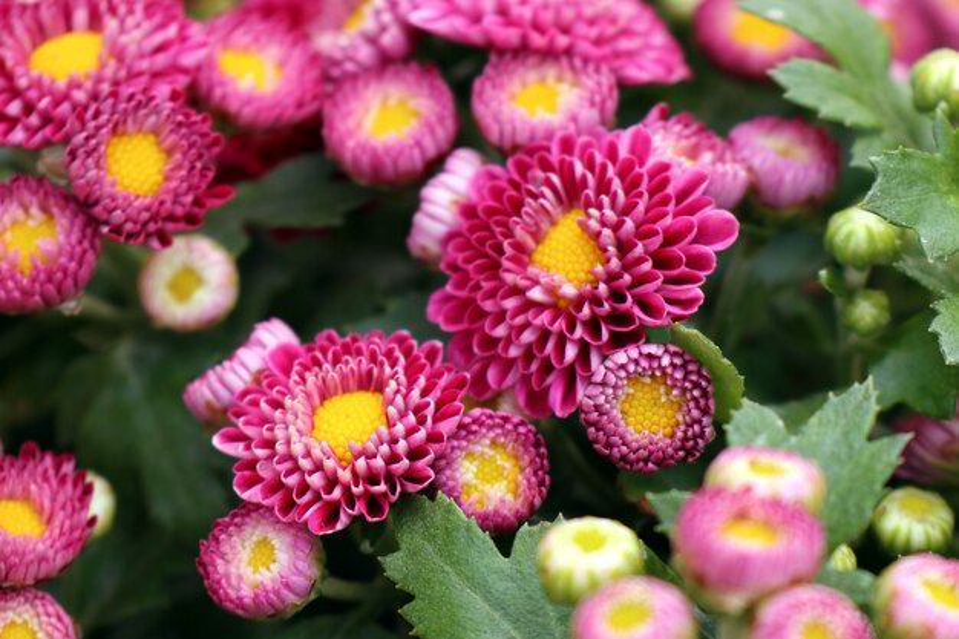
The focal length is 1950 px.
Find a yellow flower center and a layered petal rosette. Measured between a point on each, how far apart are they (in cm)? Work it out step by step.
Yellow flower center: at (569, 252), depth ~ 31.3 cm
Layered petal rosette: at (342, 426), depth ~ 30.3 cm
Offset in the image plane ~ 4.5 cm
Depth offset = 31.3 - 30.3 = 1.0 cm
Total distance = sqrt(offset in the image plane**2 + depth offset**2) = sqrt(4.5**2 + 1.0**2) = 4.6 cm
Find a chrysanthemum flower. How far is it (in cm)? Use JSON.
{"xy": [572, 265], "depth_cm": 31.1}
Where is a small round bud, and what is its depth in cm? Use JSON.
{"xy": [585, 557], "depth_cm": 26.8}
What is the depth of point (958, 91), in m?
0.328
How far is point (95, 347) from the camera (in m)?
0.381
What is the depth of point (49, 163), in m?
0.338
